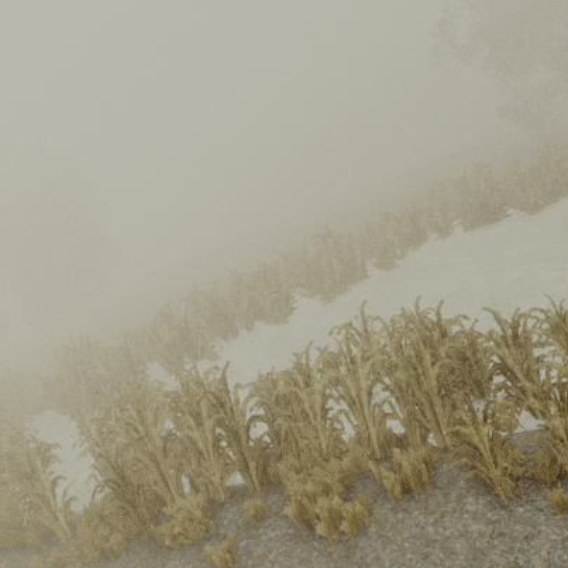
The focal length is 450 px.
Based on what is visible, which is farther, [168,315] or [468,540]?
[168,315]

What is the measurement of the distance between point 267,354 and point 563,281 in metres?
7.97

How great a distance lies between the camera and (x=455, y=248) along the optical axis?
56.4 feet

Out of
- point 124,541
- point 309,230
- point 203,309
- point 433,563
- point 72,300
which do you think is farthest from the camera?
point 72,300

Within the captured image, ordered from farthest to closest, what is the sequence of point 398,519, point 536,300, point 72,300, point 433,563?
point 72,300 > point 536,300 > point 398,519 > point 433,563

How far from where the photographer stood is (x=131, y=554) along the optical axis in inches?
226

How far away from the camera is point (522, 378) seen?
5.97 m

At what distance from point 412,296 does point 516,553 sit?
10.7 m

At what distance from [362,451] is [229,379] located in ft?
24.9

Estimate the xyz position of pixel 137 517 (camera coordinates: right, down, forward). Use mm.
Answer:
(-1999, 3202, 5867)

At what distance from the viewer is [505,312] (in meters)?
10.6

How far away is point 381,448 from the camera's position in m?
6.12

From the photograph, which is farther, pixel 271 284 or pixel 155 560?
pixel 271 284

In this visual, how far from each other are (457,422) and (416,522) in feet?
5.58

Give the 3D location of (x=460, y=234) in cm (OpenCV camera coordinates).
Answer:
(705, -190, 1856)

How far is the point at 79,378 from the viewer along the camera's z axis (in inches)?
523

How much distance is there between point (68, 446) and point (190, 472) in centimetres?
742

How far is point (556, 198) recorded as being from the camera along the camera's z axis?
53.4ft

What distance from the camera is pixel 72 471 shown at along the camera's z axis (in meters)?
10.4

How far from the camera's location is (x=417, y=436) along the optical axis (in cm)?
617

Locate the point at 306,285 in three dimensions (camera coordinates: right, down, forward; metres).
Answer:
(0.80, 0.12, 16.54)
